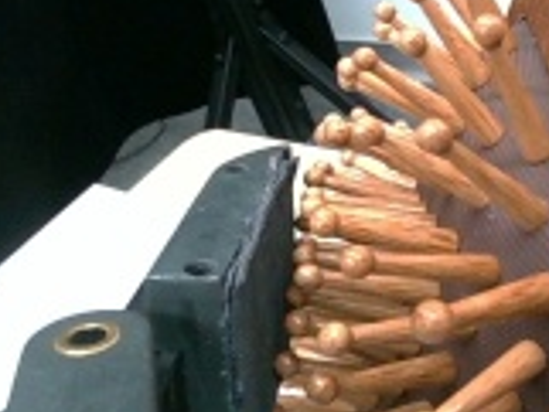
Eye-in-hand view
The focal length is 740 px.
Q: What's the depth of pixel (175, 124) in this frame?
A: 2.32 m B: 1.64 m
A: B
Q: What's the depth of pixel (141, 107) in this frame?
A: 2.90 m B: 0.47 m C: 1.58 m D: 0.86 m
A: C
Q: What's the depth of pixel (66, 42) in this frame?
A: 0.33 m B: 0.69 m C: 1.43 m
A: C
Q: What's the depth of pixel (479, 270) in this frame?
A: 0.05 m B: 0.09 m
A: B
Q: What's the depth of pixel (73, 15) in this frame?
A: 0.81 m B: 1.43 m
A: B
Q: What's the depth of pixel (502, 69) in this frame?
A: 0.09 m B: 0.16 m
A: A
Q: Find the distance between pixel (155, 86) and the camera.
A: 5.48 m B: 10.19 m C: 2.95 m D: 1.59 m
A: D
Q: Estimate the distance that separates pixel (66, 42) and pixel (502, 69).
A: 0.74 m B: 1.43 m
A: B
